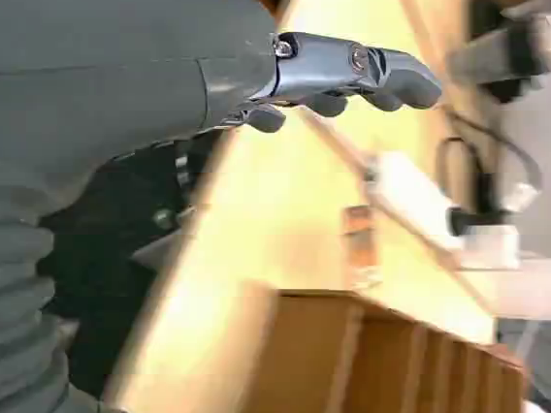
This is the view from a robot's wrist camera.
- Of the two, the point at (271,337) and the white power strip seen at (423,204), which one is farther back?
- The white power strip seen at (423,204)
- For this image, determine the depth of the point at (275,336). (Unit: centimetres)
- 31.8 cm
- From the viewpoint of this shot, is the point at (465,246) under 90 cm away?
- Yes
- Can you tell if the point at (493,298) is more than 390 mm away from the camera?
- Yes
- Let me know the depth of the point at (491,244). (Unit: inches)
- 20.5 in
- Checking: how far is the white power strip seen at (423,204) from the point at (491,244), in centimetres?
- 12.7 cm
